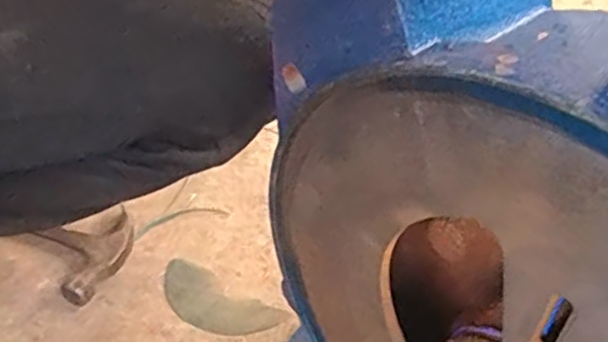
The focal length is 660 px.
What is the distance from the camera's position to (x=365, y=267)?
16.38 inches

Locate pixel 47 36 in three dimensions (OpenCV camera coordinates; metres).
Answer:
(-0.159, -0.083, 0.431)

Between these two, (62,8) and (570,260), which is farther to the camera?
(62,8)

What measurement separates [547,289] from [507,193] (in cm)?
5.1

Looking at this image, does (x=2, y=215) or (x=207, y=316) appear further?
(x=207, y=316)

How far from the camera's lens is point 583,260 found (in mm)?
271

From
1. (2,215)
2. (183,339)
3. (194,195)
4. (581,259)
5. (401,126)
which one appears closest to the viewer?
(581,259)

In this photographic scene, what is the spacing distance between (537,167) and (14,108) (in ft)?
1.105

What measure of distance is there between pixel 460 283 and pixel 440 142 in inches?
10.01

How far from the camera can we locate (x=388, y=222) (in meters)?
0.375

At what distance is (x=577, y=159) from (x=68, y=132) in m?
0.342

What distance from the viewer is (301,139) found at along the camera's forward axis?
16.25 inches

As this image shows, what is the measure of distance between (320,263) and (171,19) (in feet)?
0.640

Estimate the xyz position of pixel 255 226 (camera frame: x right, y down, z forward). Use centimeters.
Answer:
(-5.7, 6.6, 80.0)

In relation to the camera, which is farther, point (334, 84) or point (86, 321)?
point (86, 321)

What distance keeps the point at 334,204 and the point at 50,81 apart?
0.199 m

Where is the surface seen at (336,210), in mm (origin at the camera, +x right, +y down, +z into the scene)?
(21, 24, 412)

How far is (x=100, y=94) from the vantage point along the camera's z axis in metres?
0.447

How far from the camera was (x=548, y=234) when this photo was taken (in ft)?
0.918

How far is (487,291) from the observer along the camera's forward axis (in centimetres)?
51.5

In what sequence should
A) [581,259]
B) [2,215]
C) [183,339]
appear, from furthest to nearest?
[183,339], [2,215], [581,259]

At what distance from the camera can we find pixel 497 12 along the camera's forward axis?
33.1cm

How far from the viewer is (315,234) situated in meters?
0.449
